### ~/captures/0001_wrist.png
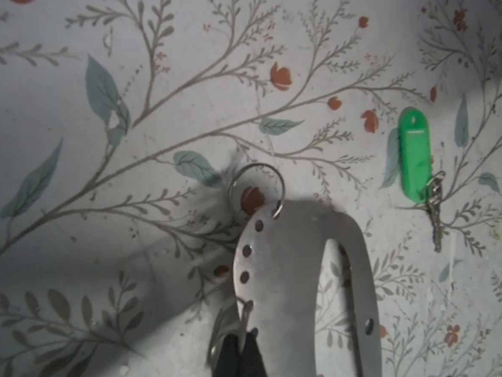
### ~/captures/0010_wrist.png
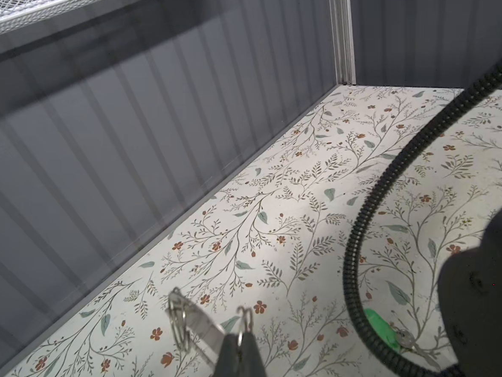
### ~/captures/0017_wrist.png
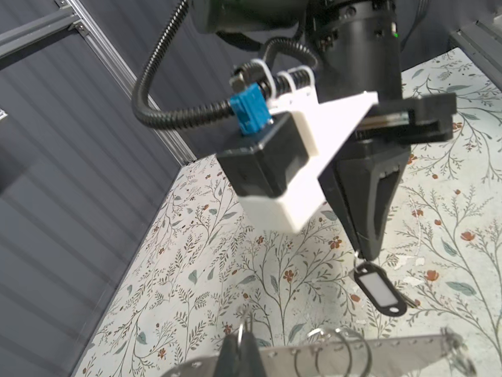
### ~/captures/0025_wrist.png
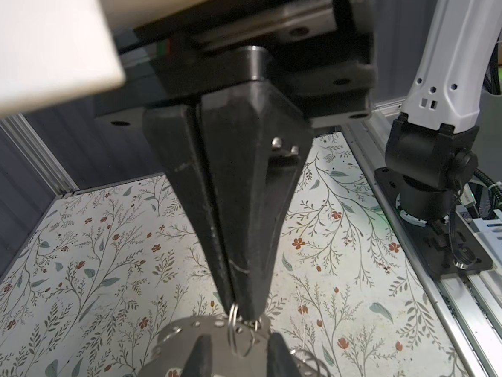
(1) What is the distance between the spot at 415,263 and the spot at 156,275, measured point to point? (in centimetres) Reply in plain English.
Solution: They're about 37.7 cm apart.
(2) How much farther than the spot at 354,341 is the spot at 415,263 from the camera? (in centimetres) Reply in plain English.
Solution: About 5.2 cm further away.
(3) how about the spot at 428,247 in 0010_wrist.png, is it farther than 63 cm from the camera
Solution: No.
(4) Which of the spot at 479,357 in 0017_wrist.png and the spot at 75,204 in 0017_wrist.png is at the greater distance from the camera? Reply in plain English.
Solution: It would be the spot at 75,204 in 0017_wrist.png.
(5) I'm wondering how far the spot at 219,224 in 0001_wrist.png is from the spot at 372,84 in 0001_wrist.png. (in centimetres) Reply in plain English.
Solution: Approximately 10.6 cm.
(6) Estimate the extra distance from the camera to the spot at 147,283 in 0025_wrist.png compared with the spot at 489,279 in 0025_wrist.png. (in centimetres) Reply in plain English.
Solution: Around 10.4 cm, I think.
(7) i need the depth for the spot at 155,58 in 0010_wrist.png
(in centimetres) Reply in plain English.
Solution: Around 47.6 cm.
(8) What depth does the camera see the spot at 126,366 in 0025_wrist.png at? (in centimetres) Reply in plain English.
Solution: It's about 37.0 cm away.
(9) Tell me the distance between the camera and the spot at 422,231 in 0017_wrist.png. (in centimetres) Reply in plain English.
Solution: It's 34.6 cm away.
